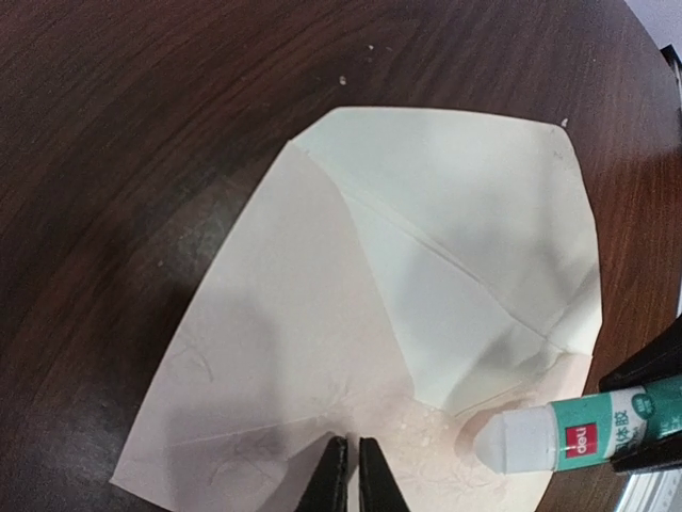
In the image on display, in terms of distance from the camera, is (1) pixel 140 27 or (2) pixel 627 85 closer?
(1) pixel 140 27

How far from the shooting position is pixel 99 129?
0.082 meters

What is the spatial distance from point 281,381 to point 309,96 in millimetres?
87

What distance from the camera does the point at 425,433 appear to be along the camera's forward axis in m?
0.106

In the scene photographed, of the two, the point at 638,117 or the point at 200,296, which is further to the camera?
the point at 638,117

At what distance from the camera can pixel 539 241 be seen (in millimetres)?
134

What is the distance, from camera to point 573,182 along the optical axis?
0.150 metres

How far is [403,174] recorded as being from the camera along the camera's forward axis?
0.114 m

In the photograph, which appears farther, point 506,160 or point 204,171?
point 506,160

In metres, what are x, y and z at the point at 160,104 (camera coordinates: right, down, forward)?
(-0.057, -0.048, 0.089)

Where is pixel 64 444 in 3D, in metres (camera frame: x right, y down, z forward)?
(-0.079, 0.049, 0.069)

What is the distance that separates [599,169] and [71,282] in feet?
0.782

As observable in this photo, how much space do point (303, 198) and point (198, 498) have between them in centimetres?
9.2

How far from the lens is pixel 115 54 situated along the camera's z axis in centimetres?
8.5

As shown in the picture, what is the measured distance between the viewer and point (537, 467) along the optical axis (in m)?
0.086

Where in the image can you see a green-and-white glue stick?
(566, 432)

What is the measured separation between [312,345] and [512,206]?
9.3 centimetres

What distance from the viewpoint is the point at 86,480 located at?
0.070 metres

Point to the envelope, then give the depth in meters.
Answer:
(309, 320), 0.098 meters
